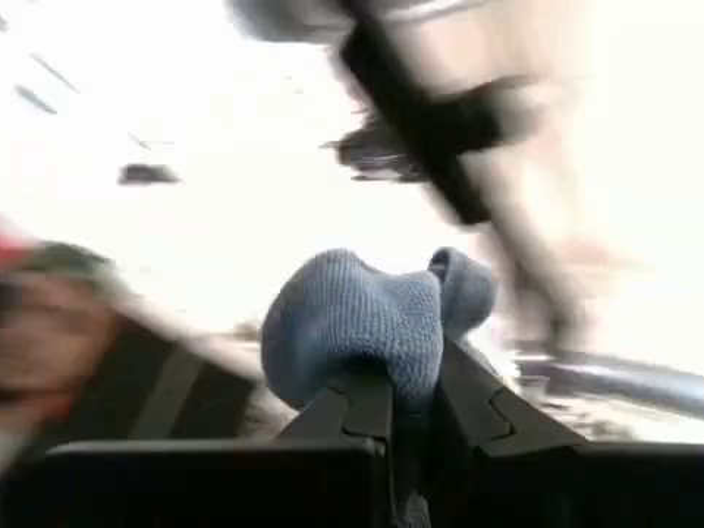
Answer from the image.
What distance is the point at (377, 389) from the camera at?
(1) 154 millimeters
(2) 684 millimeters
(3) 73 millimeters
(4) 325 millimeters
3

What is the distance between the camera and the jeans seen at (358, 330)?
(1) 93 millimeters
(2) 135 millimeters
1

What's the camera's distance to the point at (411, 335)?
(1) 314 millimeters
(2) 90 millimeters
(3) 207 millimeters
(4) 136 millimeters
2

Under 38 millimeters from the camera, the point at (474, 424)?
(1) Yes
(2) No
2

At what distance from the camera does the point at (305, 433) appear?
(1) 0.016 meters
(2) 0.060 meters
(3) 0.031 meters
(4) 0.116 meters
2

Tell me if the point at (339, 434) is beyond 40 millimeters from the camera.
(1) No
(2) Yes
2

